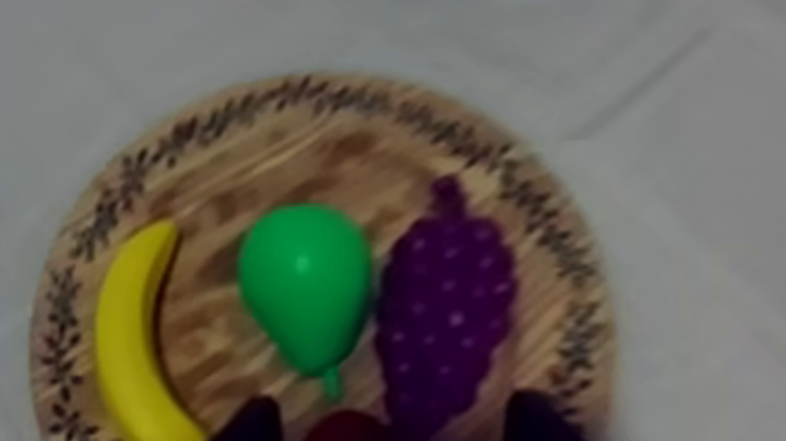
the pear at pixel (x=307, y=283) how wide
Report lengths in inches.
Approximately 2.6 in.
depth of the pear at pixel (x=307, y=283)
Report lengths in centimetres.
Approximately 31.5 cm.
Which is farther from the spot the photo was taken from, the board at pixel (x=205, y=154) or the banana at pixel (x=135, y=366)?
The board.
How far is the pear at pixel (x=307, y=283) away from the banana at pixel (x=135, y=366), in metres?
Approximately 0.091 m.
